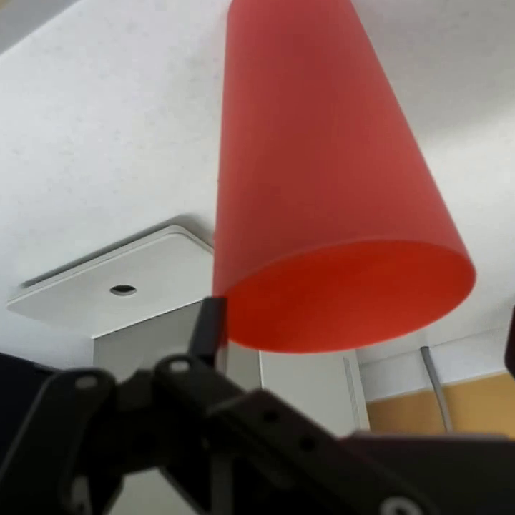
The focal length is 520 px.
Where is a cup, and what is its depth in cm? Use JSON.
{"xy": [312, 157], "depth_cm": 15.6}
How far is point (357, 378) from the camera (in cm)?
60.2
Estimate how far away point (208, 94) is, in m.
0.281
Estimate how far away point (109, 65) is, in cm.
26.0
